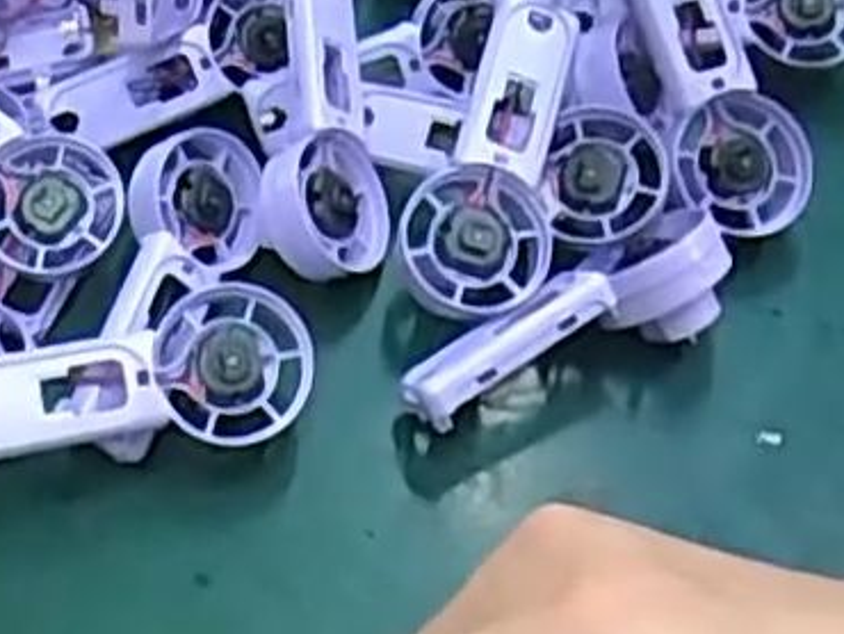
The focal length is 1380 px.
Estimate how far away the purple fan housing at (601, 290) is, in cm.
35.8
